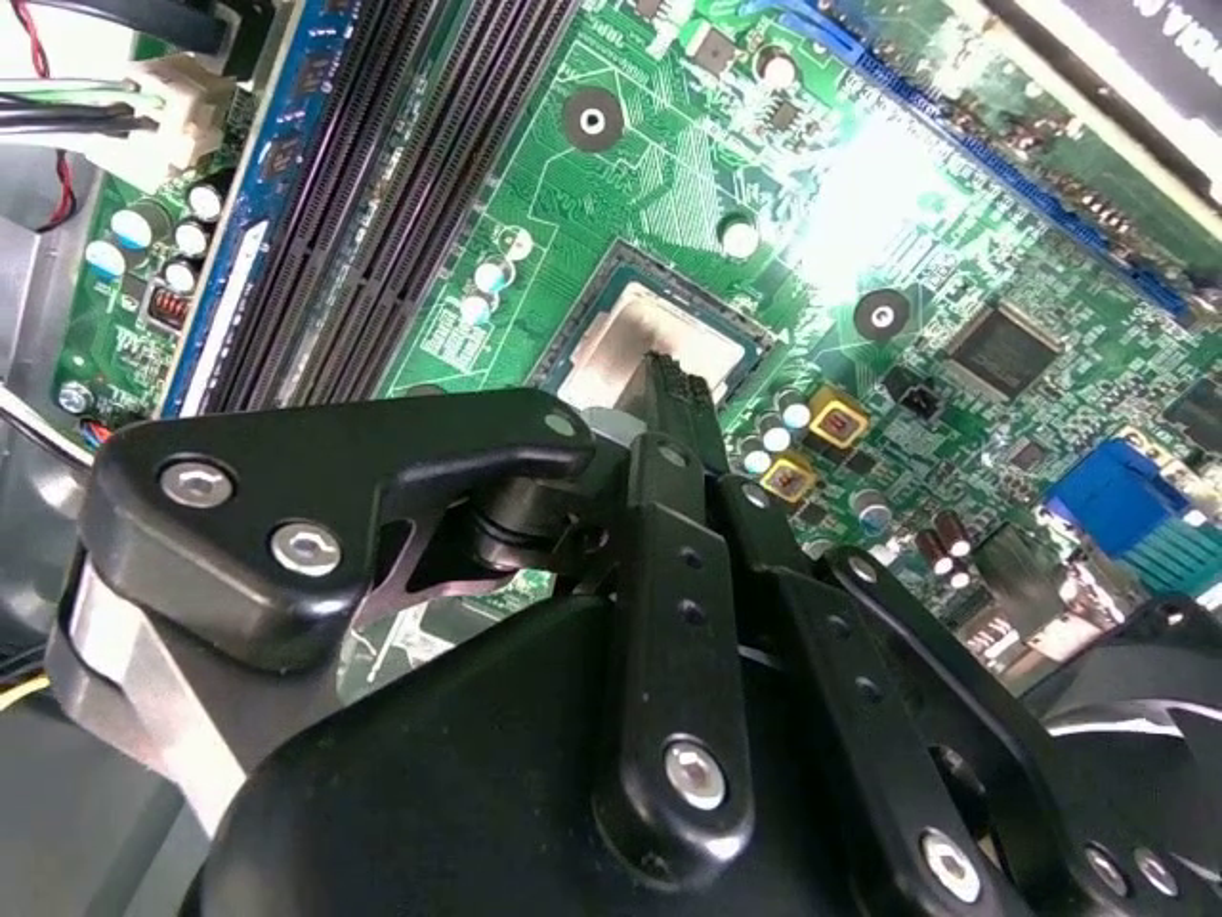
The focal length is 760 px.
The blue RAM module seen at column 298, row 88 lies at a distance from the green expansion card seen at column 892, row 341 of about 13 centimeters.
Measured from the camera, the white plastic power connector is 13 centimeters away.
